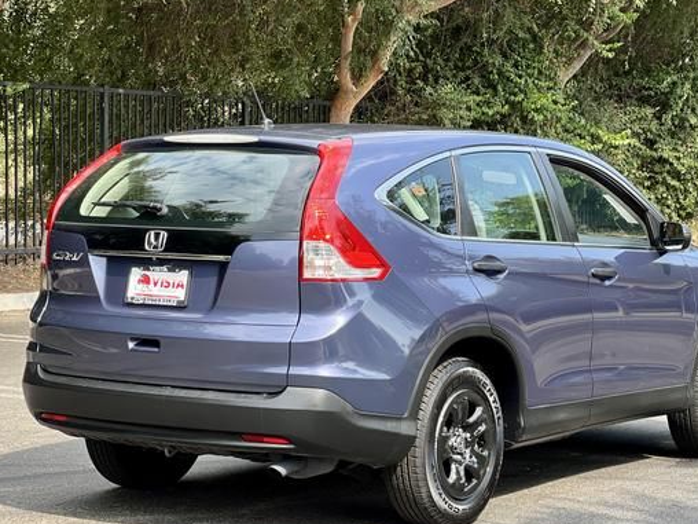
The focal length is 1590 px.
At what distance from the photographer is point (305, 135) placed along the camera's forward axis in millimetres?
7054

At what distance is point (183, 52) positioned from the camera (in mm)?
23700

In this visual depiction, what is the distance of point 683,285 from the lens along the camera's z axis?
335 inches

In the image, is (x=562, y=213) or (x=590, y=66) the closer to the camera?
(x=562, y=213)

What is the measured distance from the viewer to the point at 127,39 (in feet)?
79.0

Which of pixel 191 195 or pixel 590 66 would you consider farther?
pixel 590 66

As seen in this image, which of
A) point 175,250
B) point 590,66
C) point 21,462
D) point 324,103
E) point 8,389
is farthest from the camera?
point 590,66

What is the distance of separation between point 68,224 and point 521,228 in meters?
2.11

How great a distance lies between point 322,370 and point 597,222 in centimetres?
235

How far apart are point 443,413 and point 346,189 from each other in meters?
1.06

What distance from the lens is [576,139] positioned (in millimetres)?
29871

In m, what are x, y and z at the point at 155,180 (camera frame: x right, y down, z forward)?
(-0.86, -0.36, 7.09)

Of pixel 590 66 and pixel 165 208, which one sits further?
pixel 590 66

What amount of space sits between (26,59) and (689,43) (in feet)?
47.9

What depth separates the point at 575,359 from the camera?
7.66 metres

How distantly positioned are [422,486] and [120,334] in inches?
56.7

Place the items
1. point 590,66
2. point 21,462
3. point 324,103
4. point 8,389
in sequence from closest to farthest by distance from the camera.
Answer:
point 21,462
point 8,389
point 324,103
point 590,66

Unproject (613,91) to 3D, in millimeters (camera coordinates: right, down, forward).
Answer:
(5456, -3516, 32669)

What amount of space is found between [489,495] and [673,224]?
207 centimetres

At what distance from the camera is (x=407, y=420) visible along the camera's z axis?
6.63 meters

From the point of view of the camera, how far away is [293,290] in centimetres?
653

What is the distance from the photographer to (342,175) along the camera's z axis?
22.0 ft

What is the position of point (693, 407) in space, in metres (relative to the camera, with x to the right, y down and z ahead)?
(1.90, 0.80, 8.69)
